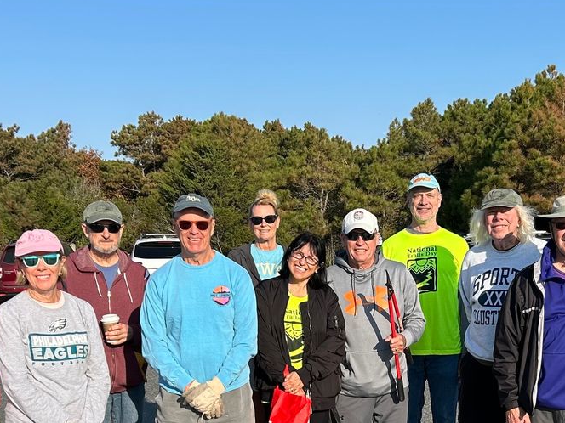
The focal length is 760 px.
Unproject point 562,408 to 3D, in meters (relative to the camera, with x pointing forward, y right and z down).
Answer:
(3.70, 1.41, 0.99)

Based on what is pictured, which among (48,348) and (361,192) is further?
(361,192)

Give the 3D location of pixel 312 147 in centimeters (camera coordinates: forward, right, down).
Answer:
(4089, 164, -340)

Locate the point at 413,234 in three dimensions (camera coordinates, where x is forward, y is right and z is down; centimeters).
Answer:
(528, 92, 16)

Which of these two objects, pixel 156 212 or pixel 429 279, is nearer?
pixel 429 279

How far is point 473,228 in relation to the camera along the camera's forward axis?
16.0 ft

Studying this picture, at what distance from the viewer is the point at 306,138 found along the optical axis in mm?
44422

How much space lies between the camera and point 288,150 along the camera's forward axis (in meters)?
48.3

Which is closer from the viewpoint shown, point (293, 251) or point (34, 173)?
point (293, 251)

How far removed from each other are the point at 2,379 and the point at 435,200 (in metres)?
2.98

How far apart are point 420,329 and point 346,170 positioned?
113ft

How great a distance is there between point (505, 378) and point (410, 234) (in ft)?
5.39

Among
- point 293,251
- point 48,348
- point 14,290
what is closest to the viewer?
point 48,348

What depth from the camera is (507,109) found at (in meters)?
34.5

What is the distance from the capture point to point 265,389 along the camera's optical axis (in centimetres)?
445

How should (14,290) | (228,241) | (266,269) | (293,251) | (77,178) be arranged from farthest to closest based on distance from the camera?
(77,178), (228,241), (14,290), (266,269), (293,251)

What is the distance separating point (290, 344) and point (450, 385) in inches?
50.1

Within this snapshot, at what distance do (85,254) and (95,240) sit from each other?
0.12m

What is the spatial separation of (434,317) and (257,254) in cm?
134

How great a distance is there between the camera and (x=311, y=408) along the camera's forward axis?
14.1ft

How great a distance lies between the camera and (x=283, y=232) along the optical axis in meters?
35.3

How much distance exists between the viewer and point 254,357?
4.44m

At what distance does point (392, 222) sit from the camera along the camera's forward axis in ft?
118
